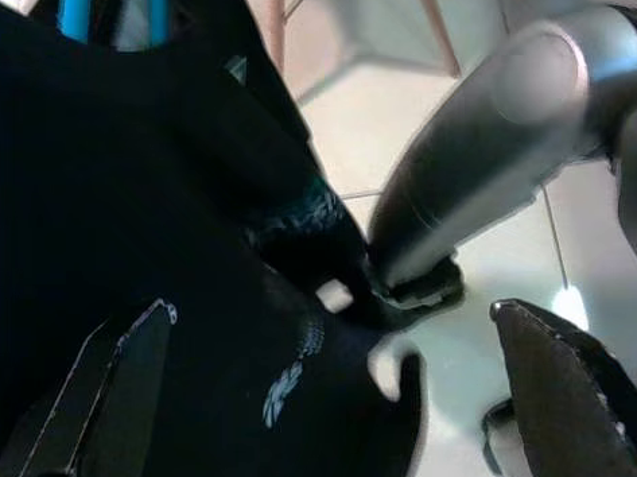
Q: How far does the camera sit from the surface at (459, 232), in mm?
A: 446
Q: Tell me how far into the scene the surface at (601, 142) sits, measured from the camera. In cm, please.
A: 31.8
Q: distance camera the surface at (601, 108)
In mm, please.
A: 296
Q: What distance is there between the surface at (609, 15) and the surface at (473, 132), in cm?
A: 9.4
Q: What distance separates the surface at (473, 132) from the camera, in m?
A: 0.359
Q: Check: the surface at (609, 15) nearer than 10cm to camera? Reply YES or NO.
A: NO
